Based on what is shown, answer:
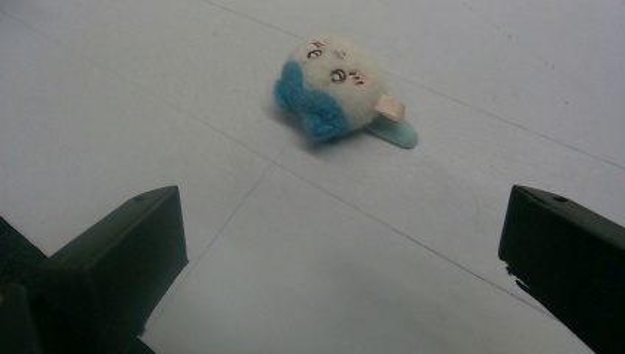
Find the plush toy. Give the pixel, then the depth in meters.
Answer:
[335, 87], 0.167 meters

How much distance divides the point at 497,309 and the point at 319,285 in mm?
82

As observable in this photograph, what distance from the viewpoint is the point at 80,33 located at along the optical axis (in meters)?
0.247

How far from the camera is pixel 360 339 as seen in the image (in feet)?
0.469

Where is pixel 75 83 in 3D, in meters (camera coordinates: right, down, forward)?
(-0.166, -0.066, 0.224)

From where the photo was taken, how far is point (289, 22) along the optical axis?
0.236 metres

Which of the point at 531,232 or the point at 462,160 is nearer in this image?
the point at 531,232

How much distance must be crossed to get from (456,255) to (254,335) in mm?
103

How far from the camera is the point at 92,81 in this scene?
223 millimetres

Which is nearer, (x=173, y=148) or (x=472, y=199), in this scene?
(x=472, y=199)

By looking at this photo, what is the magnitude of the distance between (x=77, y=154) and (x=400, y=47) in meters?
0.220

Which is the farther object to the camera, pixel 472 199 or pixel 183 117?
pixel 183 117

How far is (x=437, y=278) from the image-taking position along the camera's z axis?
0.500 ft

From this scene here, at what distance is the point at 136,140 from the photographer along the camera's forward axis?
0.652 feet

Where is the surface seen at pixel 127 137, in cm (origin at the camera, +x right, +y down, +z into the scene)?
(-11.6, -2.4, 20.0)

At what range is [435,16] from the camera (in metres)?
0.229

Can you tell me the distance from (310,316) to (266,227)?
4.9cm

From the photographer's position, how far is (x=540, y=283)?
77 mm
